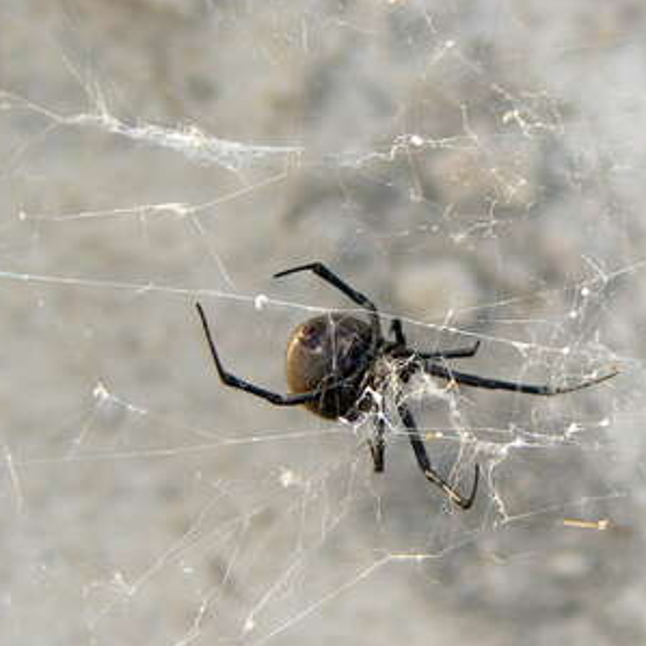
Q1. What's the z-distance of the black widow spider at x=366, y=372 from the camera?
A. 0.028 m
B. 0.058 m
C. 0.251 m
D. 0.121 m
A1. D.

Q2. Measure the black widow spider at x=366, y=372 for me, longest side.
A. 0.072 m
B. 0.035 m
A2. B.

